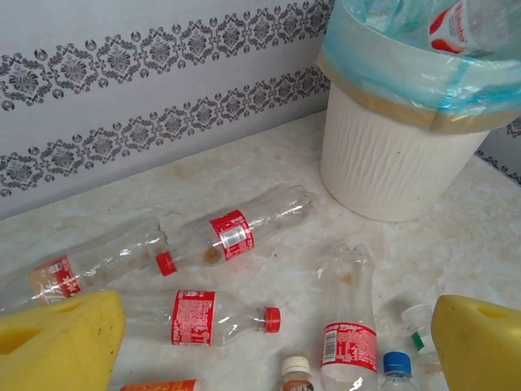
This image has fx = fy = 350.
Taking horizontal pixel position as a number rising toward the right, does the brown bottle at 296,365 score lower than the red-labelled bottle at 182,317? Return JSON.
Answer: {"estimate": "no"}
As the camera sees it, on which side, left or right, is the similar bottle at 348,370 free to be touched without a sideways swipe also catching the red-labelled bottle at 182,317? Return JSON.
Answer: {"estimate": "right"}
